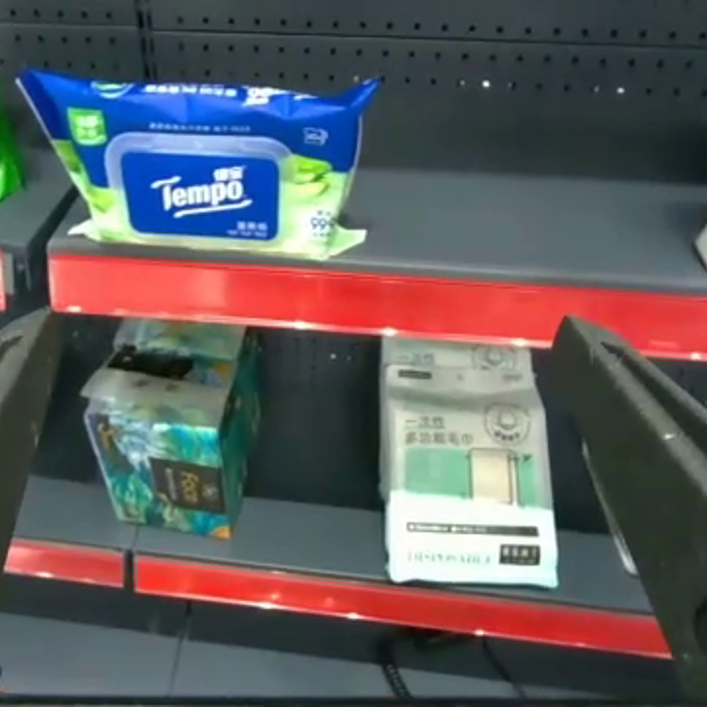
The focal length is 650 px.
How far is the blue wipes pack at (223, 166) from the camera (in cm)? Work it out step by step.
True size: about 17.8 cm
Edges: (63, 161), (351, 170)
Size in pixels = sqrt((351 - 63)^2 + (170 - 161)^2) = 288 px
Distance from the camera = focal length * true size / size in pixels = 650 * 17.8 / 288 = 40.2 cm
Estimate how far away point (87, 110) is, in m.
0.37
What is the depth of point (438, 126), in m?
0.58
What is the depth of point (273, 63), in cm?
61.8
